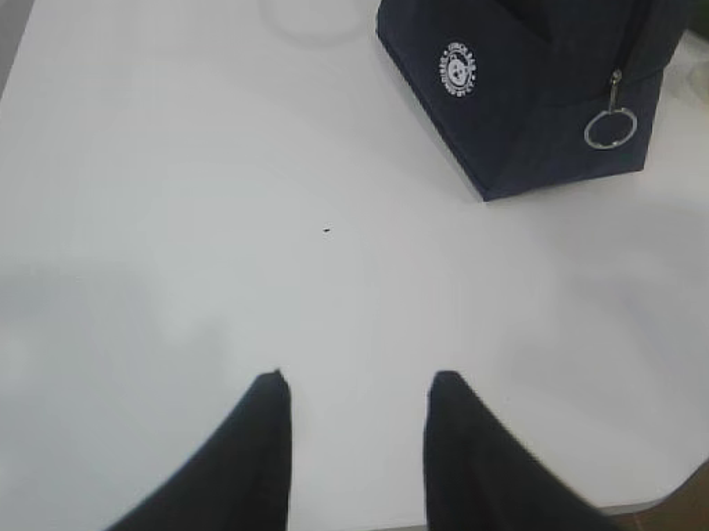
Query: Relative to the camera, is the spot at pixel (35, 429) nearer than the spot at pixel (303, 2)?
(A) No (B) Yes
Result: B
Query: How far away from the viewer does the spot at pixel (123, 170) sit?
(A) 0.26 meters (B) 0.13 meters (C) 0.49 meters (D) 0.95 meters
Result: C
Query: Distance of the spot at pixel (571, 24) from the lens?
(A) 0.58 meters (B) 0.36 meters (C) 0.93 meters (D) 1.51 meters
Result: B
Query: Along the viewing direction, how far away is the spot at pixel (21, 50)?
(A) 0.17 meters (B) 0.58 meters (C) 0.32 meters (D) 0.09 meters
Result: B
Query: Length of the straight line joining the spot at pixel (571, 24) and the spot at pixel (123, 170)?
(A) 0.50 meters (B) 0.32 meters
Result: B
